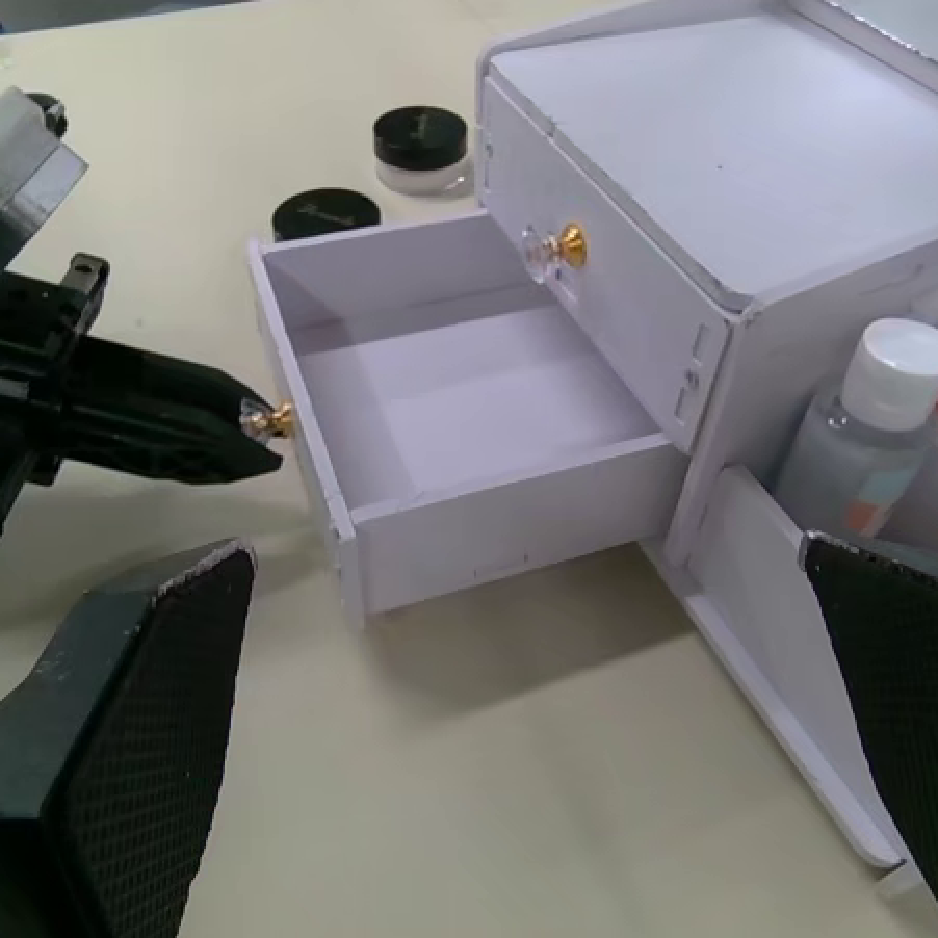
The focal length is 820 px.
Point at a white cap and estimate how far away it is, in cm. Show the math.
Location: (903, 365)
Edge pixels: (875, 428), (922, 323)
Size in pixels = √((922 − 875)² + (428 − 323)²) = 115 px
True size ≈ 2.9 cm
Depth = focal length × true size / size in pixels = 820 × 2.9 / 115 = 20.7 cm
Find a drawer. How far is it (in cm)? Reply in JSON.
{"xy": [473, 448], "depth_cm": 31.0}
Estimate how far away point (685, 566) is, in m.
0.282
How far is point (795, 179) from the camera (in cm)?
23.6
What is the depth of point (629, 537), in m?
0.278
